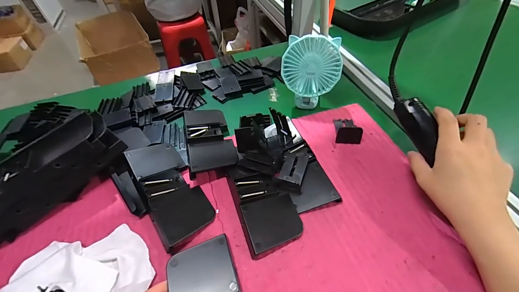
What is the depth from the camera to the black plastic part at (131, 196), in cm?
33.9
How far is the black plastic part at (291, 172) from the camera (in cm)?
34.8
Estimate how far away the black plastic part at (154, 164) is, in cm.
36.5
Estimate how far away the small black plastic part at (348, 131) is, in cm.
40.4
